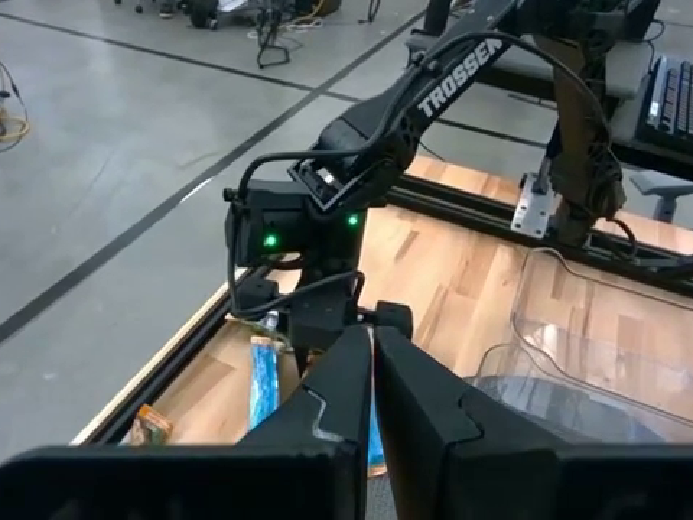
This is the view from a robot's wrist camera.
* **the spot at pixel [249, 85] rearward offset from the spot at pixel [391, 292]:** 248.1 centimeters
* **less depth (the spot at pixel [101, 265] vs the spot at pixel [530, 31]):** The spot at pixel [530, 31]
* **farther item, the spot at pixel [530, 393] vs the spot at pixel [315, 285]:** The spot at pixel [530, 393]
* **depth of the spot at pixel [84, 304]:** 166.6 centimeters
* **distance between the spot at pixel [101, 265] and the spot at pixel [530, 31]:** 181.1 centimeters
